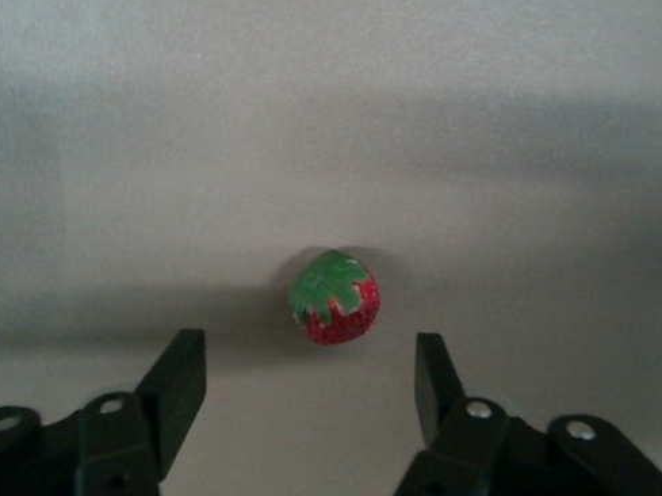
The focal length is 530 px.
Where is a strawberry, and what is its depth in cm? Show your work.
Pixel: (333, 293)
Endpoints: (304, 270), (365, 331)
Span in pixels = √((365 - 304)² + (331 - 270)²) = 86 px
Real span ≈ 3.1 cm
Distance = focal length × real span / span in pixels = 530 × 3.1 / 86 = 19.1 cm
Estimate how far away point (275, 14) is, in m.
0.180
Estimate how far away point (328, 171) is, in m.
0.191
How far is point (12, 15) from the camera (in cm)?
17.2
